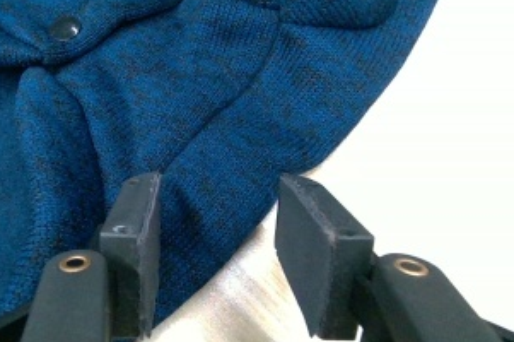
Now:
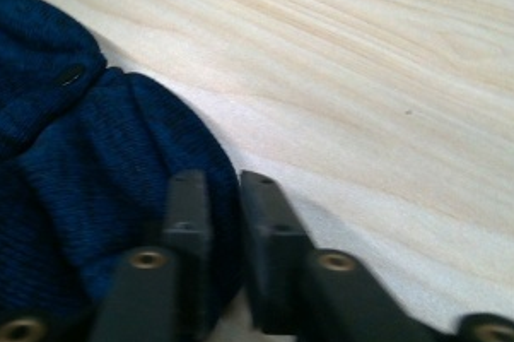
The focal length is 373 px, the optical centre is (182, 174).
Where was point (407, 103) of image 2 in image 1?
out of view
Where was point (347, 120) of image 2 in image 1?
out of view
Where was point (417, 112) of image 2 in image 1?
out of view
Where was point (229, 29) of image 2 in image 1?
out of view
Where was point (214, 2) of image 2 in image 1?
out of view
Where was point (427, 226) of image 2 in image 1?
out of view
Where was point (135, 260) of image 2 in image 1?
on the gripper
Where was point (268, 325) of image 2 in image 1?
on the gripper
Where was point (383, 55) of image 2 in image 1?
out of view
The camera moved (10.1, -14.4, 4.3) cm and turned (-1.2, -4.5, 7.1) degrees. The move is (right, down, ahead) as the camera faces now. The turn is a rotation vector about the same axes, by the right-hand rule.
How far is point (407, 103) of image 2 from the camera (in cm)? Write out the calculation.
Same point in image 1: out of view, so can't triangulate
Estimated depth ≈ 12.6 cm
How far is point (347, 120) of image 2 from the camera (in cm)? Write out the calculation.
Same point in image 1: out of view, so can't triangulate
Estimated depth ≈ 12.7 cm
